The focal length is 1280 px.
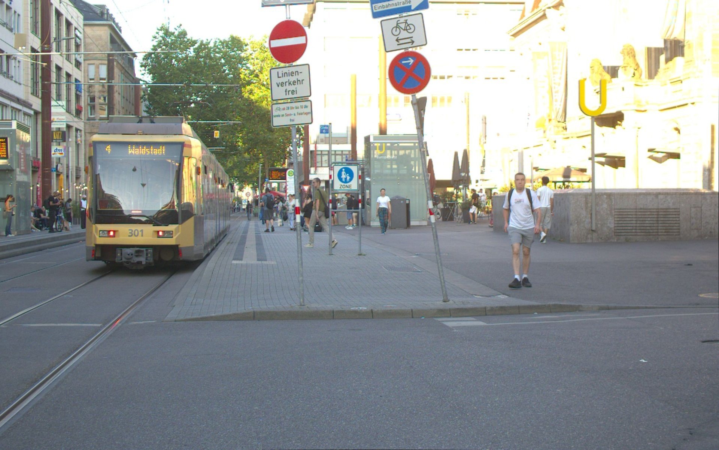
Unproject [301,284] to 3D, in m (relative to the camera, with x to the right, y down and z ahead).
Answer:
(-0.92, 1.05, 21.16)

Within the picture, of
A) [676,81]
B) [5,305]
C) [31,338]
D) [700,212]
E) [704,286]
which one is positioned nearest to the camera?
[31,338]

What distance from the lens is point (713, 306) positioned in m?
18.3

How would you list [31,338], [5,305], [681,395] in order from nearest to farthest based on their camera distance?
[681,395] < [31,338] < [5,305]

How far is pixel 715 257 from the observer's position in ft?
93.4

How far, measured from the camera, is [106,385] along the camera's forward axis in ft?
35.5

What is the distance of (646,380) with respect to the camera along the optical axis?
10.9m

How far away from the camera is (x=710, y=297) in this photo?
63.9ft

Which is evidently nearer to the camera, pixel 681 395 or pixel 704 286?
pixel 681 395

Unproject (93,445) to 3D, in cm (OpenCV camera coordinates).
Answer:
(-167, 141, 810)

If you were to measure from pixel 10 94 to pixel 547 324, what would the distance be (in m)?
64.9

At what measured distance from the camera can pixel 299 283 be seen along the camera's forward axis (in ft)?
70.3

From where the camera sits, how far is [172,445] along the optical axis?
320 inches

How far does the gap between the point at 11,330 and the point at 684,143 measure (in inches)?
2189

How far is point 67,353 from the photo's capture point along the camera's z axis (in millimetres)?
13098

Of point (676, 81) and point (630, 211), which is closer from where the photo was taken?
point (630, 211)

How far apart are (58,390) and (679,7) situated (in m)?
57.3

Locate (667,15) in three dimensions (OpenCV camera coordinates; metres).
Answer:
(16.25, -10.61, 67.06)

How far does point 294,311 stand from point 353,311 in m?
0.76

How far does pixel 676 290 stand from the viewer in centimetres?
2083

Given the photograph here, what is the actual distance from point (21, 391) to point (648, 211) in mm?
27396

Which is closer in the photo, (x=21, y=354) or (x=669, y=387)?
(x=669, y=387)

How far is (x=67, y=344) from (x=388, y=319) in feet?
13.9
